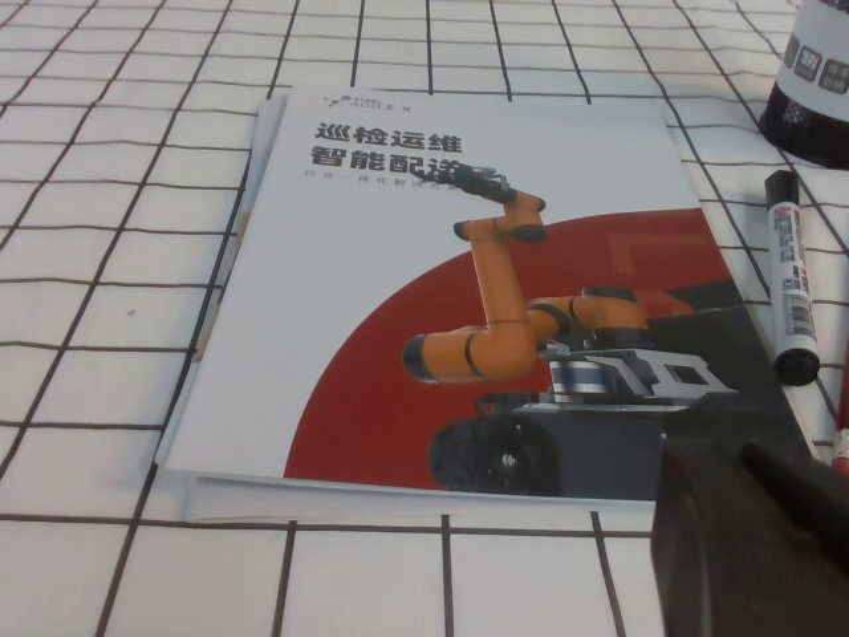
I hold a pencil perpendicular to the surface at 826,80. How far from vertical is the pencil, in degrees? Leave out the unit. 89
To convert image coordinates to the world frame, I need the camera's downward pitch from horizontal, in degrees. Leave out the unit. 40
